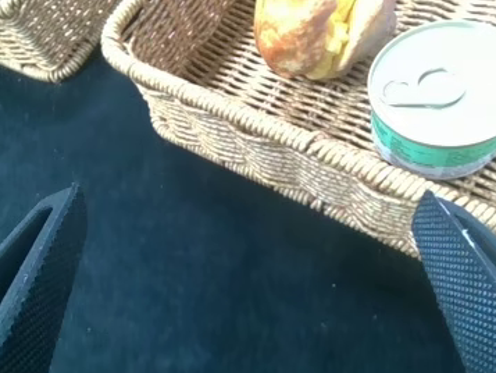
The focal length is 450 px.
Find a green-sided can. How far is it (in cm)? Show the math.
Location: (452, 80)
Endpoints: (452, 21), (452, 177)
Apparent size = 177 - 21 = 156 px
Real size ~ 7.0 cm
Depth = focal length * real size / apparent size = 450 * 7.0 / 156 = 20.2 cm
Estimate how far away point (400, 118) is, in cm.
19.6
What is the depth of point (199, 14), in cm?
27.7
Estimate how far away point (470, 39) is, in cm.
19.8
